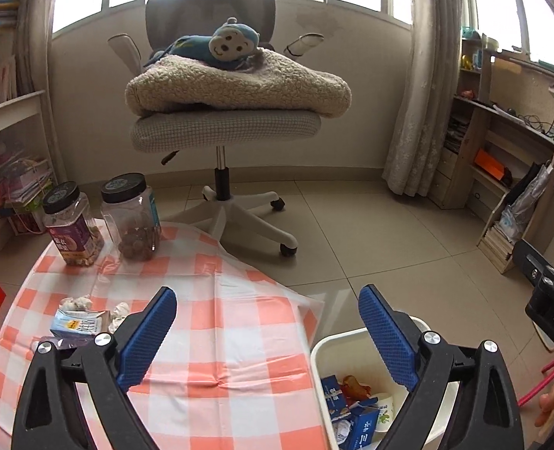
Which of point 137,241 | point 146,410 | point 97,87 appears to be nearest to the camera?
point 146,410

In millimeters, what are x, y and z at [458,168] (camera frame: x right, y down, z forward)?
(1090, -337, 1089)

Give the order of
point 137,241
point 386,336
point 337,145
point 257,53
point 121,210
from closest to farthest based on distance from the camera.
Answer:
point 386,336 → point 121,210 → point 137,241 → point 257,53 → point 337,145

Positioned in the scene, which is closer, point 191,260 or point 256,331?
point 256,331

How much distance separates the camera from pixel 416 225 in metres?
1.081

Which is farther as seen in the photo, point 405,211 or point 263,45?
point 405,211

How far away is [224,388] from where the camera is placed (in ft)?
0.824

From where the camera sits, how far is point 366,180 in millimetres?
1458

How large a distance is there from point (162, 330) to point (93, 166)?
144.7 centimetres

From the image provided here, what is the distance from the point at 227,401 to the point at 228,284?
0.203 metres

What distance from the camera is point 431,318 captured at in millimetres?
631

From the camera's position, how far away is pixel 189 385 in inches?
9.67

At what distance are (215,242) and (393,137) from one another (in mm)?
1184

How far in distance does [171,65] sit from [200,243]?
410 millimetres

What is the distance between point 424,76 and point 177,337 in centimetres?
138.2

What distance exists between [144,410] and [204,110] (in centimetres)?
56.3

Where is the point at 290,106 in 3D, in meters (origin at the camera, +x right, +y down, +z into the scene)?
(0.033, -0.272, 0.501)

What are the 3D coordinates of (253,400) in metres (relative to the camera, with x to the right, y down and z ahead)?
(-0.028, 0.224, 0.242)

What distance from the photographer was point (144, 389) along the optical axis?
228mm

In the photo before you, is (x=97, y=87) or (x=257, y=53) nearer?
(x=257, y=53)

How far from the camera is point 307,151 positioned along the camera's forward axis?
51.63 inches

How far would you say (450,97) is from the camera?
0.914 metres

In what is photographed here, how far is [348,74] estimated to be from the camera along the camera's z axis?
1.074 meters
